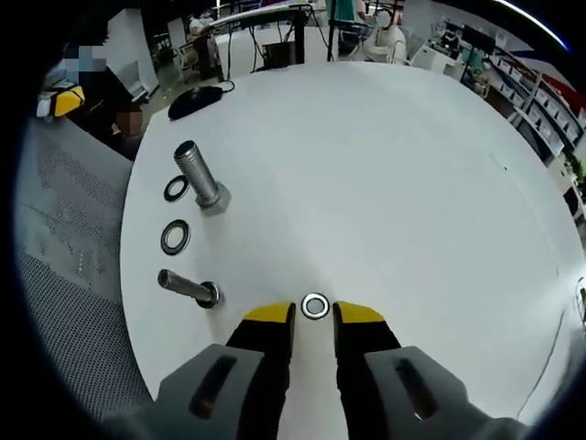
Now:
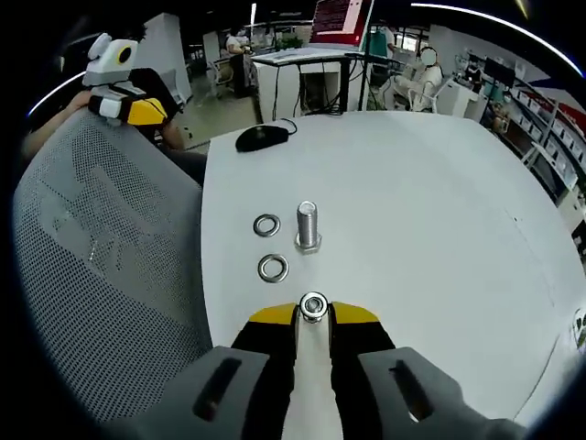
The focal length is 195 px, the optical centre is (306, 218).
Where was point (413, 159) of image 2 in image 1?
[371, 99]
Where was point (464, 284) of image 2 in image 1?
[453, 245]
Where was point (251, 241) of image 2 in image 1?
[163, 209]
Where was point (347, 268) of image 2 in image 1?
[267, 228]
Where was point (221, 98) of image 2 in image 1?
[187, 82]
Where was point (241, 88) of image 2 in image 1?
[206, 69]
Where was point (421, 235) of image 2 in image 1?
[382, 178]
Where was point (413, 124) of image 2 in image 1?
[375, 71]
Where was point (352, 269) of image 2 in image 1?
[274, 230]
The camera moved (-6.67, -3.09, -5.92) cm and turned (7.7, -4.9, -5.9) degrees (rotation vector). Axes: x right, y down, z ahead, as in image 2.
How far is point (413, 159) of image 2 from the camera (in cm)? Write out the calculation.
Match in image 1: (371, 99)
Lens distortion: too large to triangulate
Depth ≈ 34.4 cm
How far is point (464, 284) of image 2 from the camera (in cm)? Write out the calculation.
Match in image 1: (453, 245)
Lens distortion: too large to triangulate
Depth ≈ 18.4 cm
